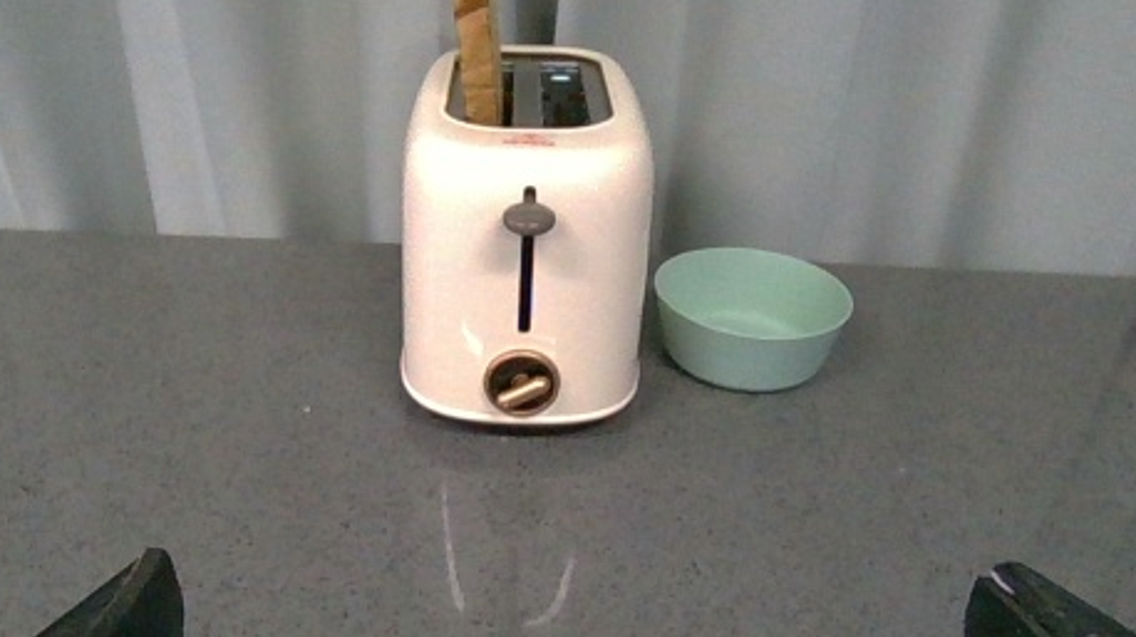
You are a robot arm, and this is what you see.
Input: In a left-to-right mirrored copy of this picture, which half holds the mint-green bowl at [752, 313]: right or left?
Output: left
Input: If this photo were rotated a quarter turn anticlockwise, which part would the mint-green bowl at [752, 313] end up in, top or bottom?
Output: top
